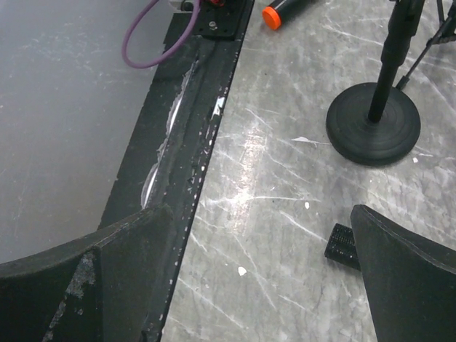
With the gripper as reference, the round-based stand @ (372, 143) sits to the right.
The approach depth from the fingertips to the round-based stand @ (372, 143) is about 0.19 m.
